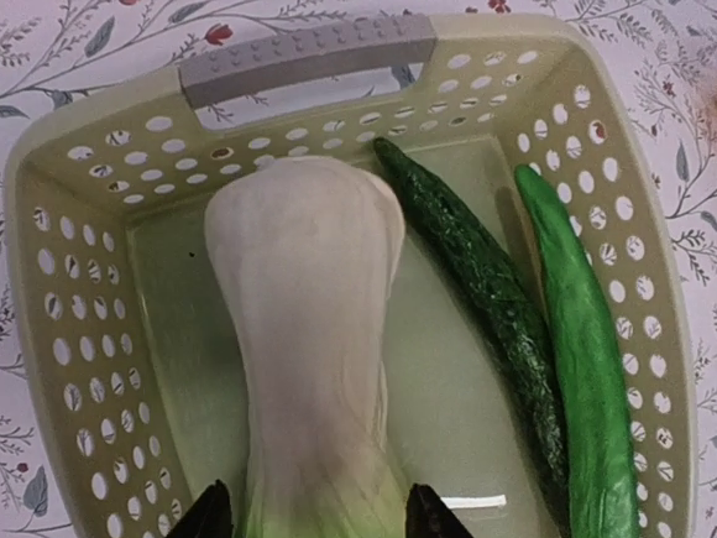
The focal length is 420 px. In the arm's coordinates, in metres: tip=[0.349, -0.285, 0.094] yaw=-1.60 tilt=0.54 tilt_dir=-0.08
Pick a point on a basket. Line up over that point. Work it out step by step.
Basket: pixel (74, 371)
Where the gripper would land: (314, 425)
Gap right in the picture: about -0.079 m
Gap up in the picture: about 0.029 m
Picture right, in the arm's axes = (cos(yaw), sin(yaw)) = (cos(-1.60), sin(-1.60)) = (-0.029, -1.000)
Picture up, in the arm's axes = (-sin(yaw), cos(yaw)) = (1.000, -0.029)
Move = gap right * picture right + gap up * picture up = -0.079 * (-0.029, -1.000) + 0.029 * (1.000, -0.029) = (0.031, 0.078) m
New position = tip + move = (0.349, -0.285) + (0.031, 0.078) = (0.380, -0.207) m
Length of the move = sqrt(0.031^2 + 0.078^2) = 0.084 m
Lined up already (within 0.02 m)? 0.084 >= 0.02, so no
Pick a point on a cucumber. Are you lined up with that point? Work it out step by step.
Cucumber: pixel (477, 278)
Where the gripper would land: (314, 425)
Gap right in the picture: about 0.066 m
Gap up in the picture: about 0.062 m
Picture right, in the arm's axes = (cos(yaw), sin(yaw)) = (cos(-1.60), sin(-1.60)) = (-0.029, -1.000)
Picture up, in the arm's axes = (-sin(yaw), cos(yaw)) = (1.000, -0.029)
Move = gap right * picture right + gap up * picture up = 0.066 * (-0.029, -1.000) + 0.062 * (1.000, -0.029) = (0.060, -0.068) m
New position = tip + move = (0.349, -0.285) + (0.060, -0.068) = (0.409, -0.353) m
Length of the move = sqrt(0.060^2 + (-0.068)^2) = 0.091 m
Lined up (within 0.02 m)? 0.091 >= 0.02, so no
